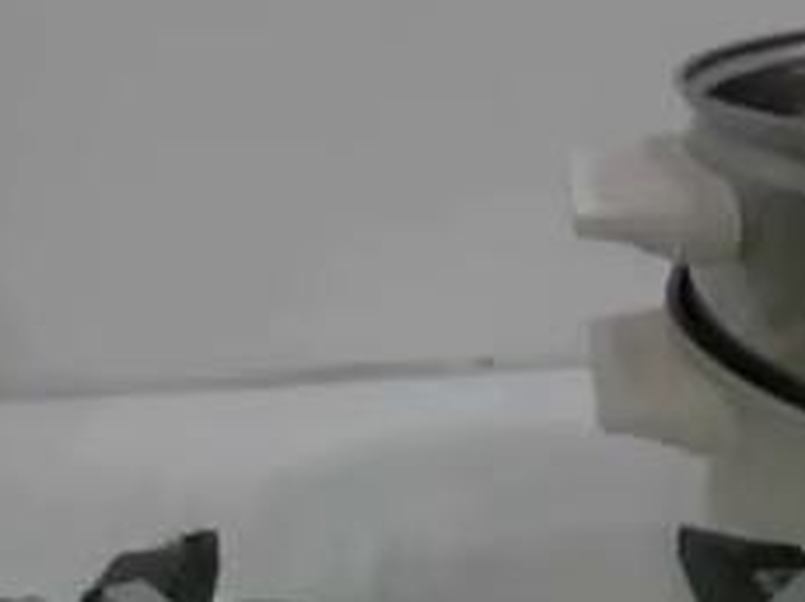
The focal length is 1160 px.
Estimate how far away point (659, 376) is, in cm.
34.8
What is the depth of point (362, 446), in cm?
65.1
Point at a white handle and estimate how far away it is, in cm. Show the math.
Position in the image: (649, 201)
Edges: (572, 199), (736, 199)
Size in the image = 736 − 572 = 164 px
Actual size ≈ 4.6 cm
Depth = focal length × actual size / size in the image = 1160 × 4.6 / 164 = 32.5 cm
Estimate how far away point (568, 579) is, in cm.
50.3
